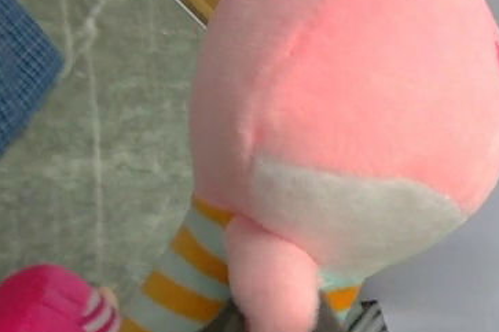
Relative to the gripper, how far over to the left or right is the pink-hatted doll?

About 1.6 cm right.

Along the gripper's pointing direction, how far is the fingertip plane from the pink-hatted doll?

0.9 cm forward.

